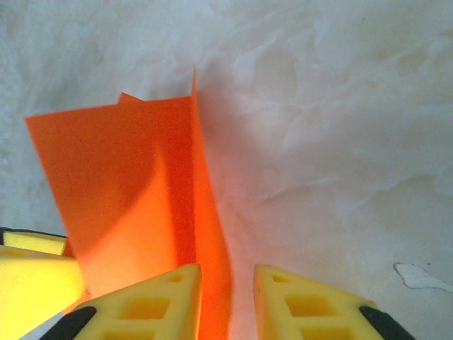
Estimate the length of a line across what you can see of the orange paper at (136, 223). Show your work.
Physical size ≈ 6.2 cm
Opposite edges: (69, 238), (215, 207)
Size in pixels = √((215 − 69)² + (238 − 207)²) = 149 px
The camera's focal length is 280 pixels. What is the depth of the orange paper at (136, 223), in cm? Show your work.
Distance = focal length × physical size ÷ size in pixels = 280 × 6.2 ÷ 149 = 11.7 cm
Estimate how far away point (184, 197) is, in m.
0.127
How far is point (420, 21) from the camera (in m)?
0.088
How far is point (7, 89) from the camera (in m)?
0.324
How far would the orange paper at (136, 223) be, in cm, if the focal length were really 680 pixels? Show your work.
Distance = focal length × physical size ÷ size in pixels = 680 × 6.2 ÷ 149 = 28.3 cm
